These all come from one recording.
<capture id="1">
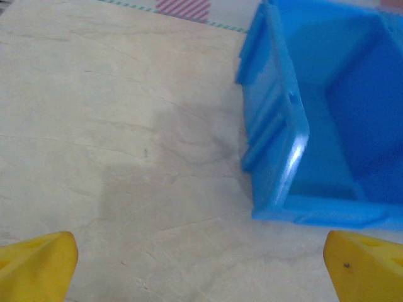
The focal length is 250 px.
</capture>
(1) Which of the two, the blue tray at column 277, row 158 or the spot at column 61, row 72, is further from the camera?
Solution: That's the spot at column 61, row 72.
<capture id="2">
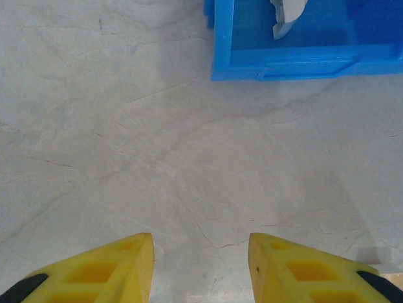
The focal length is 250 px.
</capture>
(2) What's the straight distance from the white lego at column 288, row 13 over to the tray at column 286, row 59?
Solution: Looks like 53 millimeters.
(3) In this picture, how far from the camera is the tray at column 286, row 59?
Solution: I'd estimate 193 millimeters.
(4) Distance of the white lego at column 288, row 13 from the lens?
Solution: 215 millimeters from the camera.
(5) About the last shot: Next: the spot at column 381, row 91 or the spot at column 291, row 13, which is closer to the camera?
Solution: That's the spot at column 291, row 13.
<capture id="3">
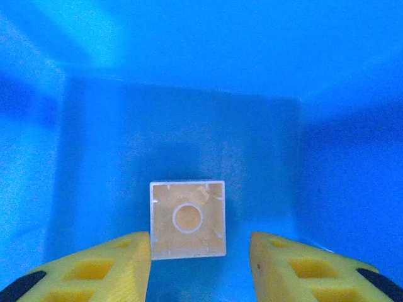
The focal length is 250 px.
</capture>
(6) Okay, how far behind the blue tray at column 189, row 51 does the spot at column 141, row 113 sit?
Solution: Depth difference is 25 millimeters.
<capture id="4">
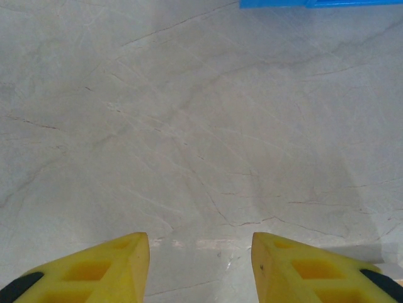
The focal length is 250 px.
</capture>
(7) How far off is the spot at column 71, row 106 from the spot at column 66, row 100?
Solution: The distance is about 6 millimeters.
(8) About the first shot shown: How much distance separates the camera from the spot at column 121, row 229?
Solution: It's 217 millimeters away.
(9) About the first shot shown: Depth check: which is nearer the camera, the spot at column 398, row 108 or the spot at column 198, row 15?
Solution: The nearer one is the spot at column 398, row 108.
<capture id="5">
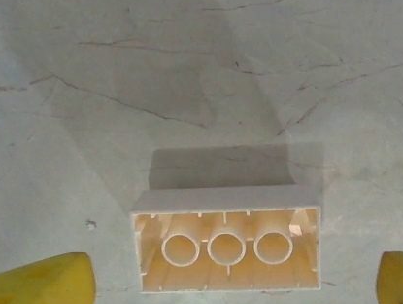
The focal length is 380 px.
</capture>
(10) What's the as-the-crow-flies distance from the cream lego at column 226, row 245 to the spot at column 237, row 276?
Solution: Estimated: 12 millimeters.
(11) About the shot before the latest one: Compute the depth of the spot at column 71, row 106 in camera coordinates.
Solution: Roughly 186 millimeters from the viewpoint.
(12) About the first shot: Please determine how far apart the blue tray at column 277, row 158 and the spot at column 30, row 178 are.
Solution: The distance is about 220 millimeters.
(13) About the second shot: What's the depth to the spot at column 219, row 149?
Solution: 243 millimeters or so.
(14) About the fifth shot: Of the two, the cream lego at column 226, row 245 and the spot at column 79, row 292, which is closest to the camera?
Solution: I'd say the spot at column 79, row 292.
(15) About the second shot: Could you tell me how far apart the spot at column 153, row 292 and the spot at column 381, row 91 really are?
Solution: Roughly 294 millimeters.
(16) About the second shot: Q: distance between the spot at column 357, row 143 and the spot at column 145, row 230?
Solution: Somewhere around 221 millimeters.
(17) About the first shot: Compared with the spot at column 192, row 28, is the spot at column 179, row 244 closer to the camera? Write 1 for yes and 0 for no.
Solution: 1
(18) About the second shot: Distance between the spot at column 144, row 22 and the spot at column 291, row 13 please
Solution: Best guess: 136 millimeters.
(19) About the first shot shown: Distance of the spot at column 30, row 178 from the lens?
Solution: Its depth is about 225 millimeters.
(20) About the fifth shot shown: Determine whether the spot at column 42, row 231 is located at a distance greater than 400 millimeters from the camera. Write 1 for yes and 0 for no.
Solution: 0
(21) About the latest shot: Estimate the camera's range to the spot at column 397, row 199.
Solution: I'd estimate 142 millimeters.
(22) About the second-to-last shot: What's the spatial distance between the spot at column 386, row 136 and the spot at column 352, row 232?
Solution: Around 79 millimeters, point to point.
